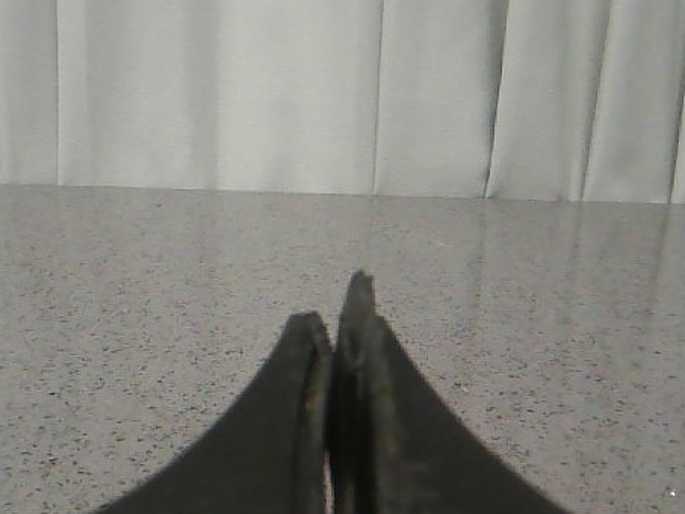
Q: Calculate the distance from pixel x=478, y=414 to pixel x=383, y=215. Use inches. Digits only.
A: 14.1
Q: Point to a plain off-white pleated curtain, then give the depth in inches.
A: x=313, y=21, 27.9 inches
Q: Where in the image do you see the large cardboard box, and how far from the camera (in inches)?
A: not in frame
